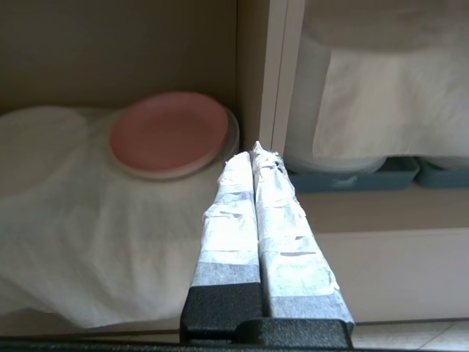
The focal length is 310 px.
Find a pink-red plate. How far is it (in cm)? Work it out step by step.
Position in the image: (169, 132)
Opposite edges: (109, 142), (227, 128)
Span in the image = √((227 - 109)² + (142 - 128)²) = 119 px
Real span ≈ 18.6 cm
Depth = focal length · real span / span in the image = 310 · 18.6 / 119 = 48.5 cm
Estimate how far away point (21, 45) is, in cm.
57.8
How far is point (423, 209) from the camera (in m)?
0.502
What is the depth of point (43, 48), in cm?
58.3
